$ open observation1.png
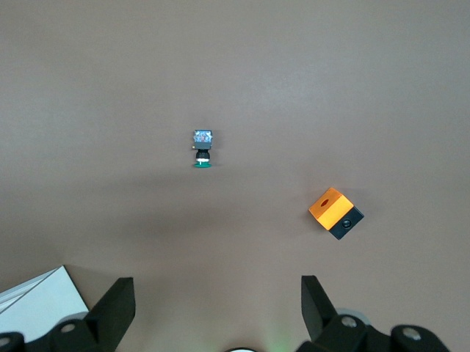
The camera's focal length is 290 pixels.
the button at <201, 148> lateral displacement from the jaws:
0.056 m left
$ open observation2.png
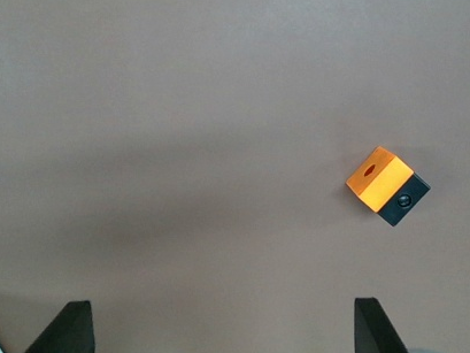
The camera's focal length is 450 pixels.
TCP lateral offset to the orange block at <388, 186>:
0.186 m right
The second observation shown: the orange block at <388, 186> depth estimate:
0.568 m
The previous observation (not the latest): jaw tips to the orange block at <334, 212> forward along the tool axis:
0.390 m
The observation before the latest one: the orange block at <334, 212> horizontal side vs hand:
Right
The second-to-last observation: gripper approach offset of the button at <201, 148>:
0.435 m
